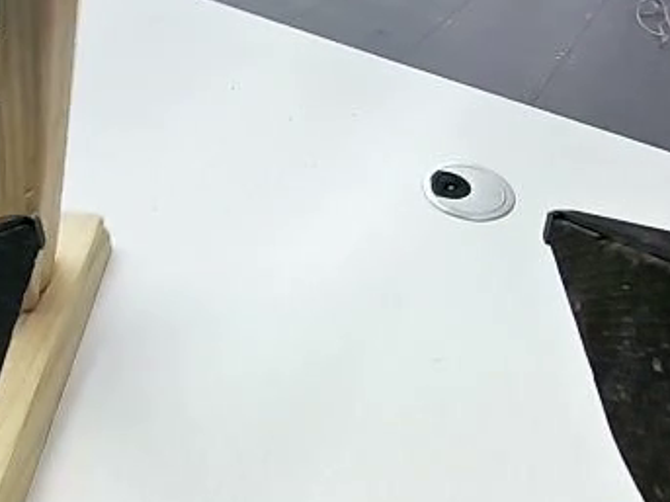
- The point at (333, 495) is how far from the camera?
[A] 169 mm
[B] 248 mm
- B
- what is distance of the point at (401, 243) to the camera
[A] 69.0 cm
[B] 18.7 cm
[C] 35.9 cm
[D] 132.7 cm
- C
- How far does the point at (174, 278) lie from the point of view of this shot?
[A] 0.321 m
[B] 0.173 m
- A
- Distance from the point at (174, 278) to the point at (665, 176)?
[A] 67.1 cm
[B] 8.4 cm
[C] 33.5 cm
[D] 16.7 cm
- C
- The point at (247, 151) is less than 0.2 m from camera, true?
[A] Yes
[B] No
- B
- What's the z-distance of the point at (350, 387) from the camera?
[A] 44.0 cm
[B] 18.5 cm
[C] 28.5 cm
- C
